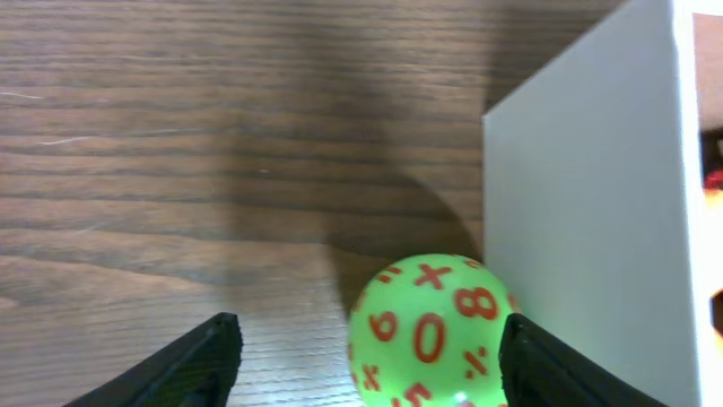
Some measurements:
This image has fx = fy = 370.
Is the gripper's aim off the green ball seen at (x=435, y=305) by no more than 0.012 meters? no
